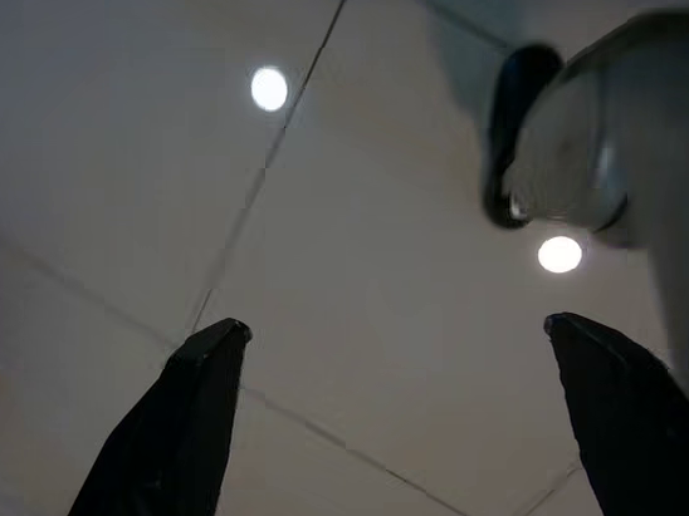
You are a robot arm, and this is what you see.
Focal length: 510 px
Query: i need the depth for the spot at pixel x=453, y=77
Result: Roughly 0.551 m from the viewpoint.
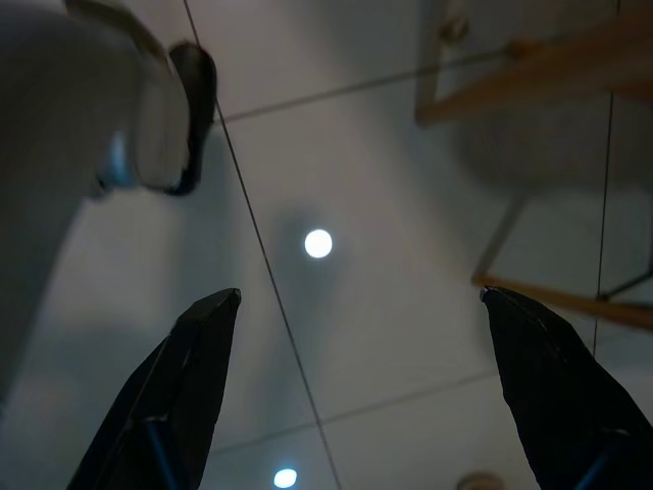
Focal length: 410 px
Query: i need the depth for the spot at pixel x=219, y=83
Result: Roughly 0.574 m from the viewpoint.
